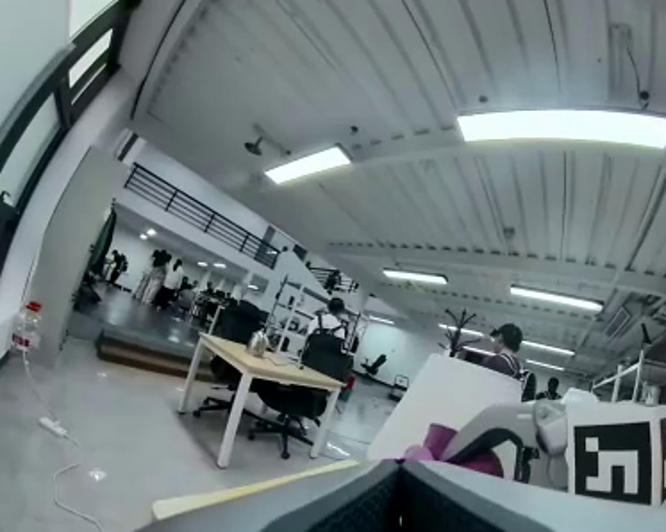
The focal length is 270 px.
Of the two, pixel (284, 452) and pixel (238, 336), which one is farther back?
pixel (238, 336)
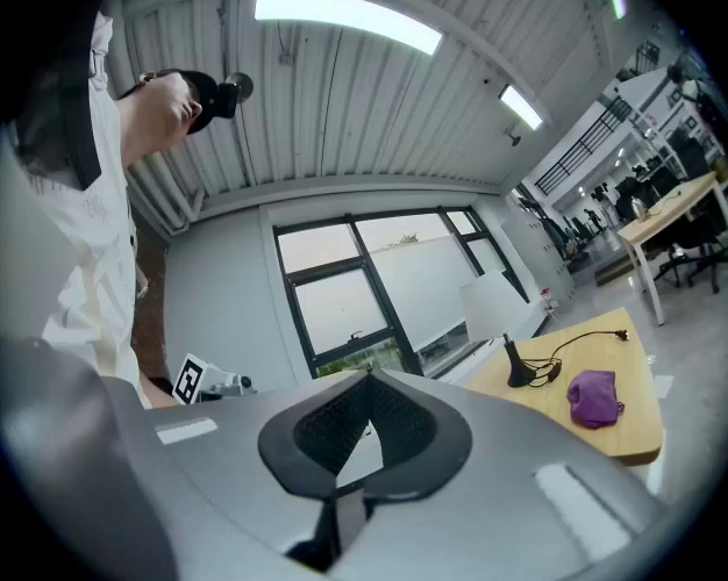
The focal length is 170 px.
Of the two, pixel (436, 370) and pixel (395, 246), which one is farther back?
pixel (395, 246)
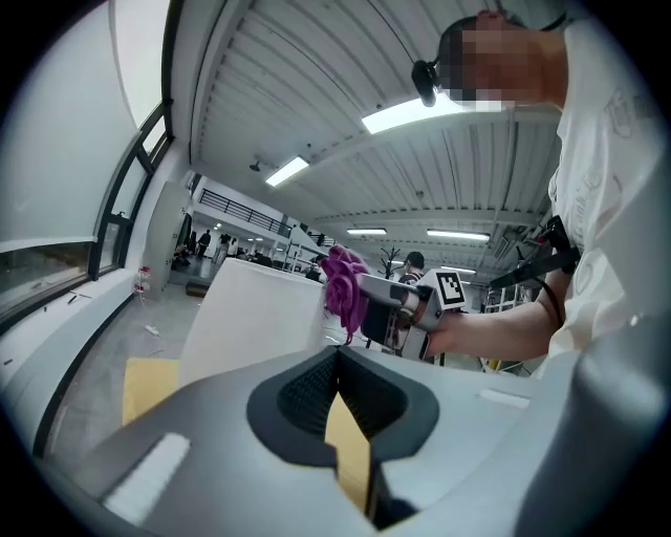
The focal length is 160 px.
Of the two, pixel (222, 201) and pixel (240, 287), which one is farther back?
pixel (222, 201)
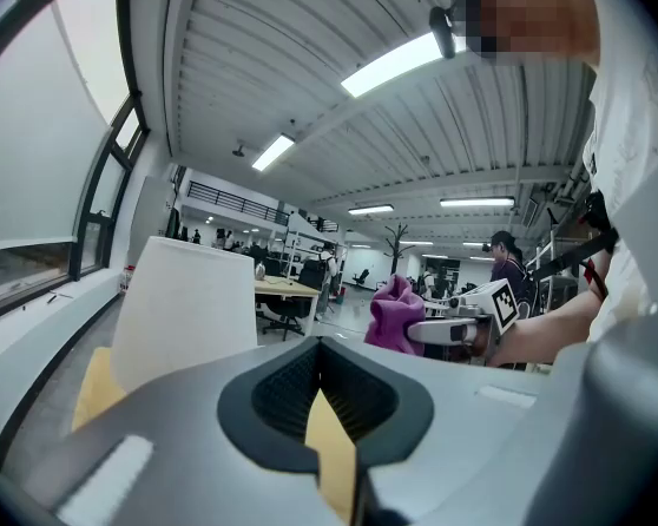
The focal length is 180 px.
Of the two, pixel (464, 162) and pixel (479, 267), which one is farther back?
pixel (479, 267)
